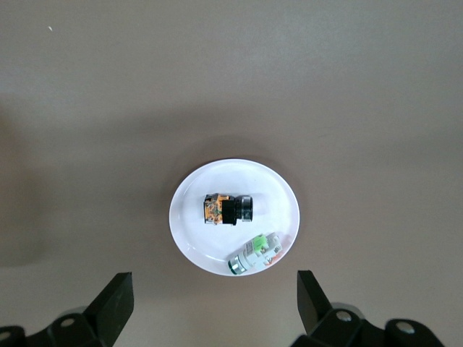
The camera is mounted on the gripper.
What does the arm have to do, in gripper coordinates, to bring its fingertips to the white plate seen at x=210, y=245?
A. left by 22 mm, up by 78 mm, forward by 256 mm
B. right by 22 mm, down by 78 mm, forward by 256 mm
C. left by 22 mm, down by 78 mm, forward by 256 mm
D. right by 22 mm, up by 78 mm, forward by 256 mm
C
